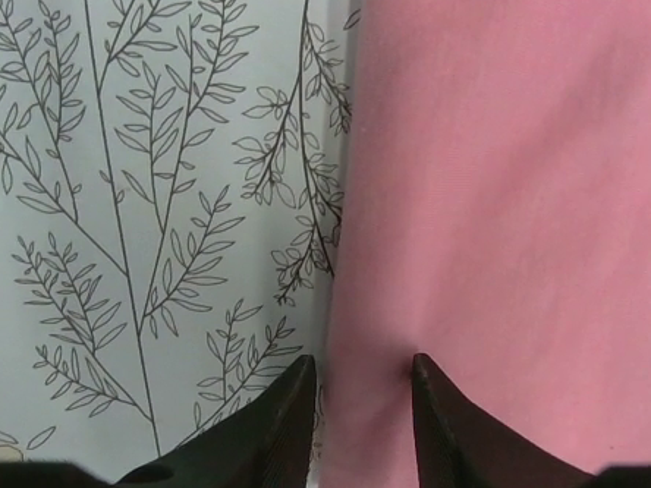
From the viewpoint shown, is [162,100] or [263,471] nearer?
[263,471]

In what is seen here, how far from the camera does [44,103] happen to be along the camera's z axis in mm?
131

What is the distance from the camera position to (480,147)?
13.3 cm

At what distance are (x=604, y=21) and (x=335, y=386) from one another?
0.353ft

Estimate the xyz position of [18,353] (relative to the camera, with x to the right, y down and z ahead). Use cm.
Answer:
(-7.5, 2.7, 14.3)

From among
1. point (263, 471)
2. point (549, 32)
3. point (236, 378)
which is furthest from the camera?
point (236, 378)

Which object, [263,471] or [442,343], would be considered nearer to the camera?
[263,471]

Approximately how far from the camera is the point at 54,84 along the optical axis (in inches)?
5.12

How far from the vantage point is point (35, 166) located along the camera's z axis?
0.13 meters

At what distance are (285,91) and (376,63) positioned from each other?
21 millimetres

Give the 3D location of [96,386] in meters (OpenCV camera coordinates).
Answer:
(-0.058, 0.036, 0.147)

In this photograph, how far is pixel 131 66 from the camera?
13.0 centimetres

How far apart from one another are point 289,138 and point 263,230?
2.3cm

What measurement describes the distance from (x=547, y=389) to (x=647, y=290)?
0.04m

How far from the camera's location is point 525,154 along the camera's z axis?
0.446ft

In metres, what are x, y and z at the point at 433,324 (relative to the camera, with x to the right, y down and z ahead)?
(0.027, 0.020, 0.142)

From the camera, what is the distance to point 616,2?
5.08 inches

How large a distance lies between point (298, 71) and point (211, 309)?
0.06 m

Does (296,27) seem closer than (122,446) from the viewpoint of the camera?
Yes

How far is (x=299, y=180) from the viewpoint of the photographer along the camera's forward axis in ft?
0.46

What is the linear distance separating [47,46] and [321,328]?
0.09 m

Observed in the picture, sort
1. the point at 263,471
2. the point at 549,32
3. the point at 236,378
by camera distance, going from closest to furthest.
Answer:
the point at 263,471
the point at 549,32
the point at 236,378

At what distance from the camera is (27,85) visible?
129mm
